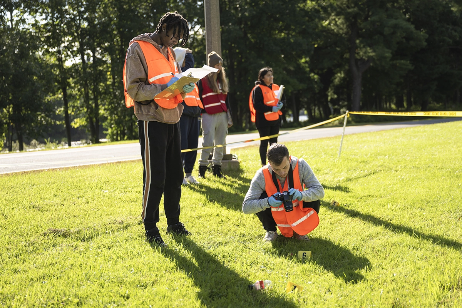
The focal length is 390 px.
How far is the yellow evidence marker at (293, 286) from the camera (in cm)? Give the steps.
Edge pixels: (286, 287), (302, 287)
True span across the view: about 12.5 cm
Span in pixels = 302 - 286 = 16 px
Depth = focal length * true span / span in pixels = 390 * 12.5 / 16 = 304.7 cm
